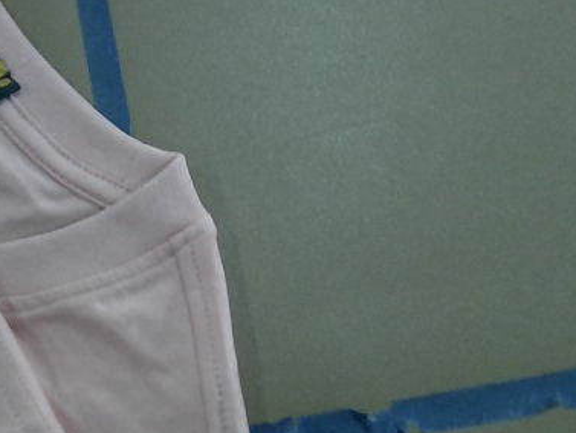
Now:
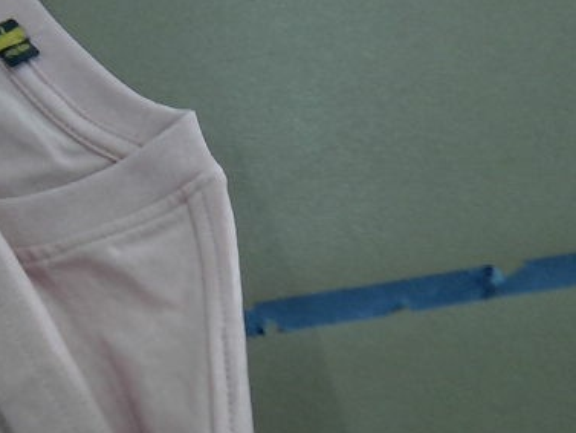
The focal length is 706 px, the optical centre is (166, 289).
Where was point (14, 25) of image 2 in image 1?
moved
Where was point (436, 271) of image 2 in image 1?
out of view
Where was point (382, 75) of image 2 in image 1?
[514, 139]
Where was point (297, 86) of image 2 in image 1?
[420, 154]
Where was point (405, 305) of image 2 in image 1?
[559, 401]
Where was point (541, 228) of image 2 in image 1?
out of view
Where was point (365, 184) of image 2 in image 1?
[504, 263]
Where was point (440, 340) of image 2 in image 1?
out of view
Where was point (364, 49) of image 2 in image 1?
[492, 110]
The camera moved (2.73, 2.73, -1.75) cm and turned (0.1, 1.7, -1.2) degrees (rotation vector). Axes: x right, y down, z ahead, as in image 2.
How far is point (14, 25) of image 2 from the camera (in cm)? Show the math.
Match in image 1: it moved, so can't triangulate
Estimated depth ~ 22.7 cm
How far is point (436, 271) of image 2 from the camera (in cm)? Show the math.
Match in image 1: out of view, so can't triangulate
Estimated depth ~ 20.8 cm
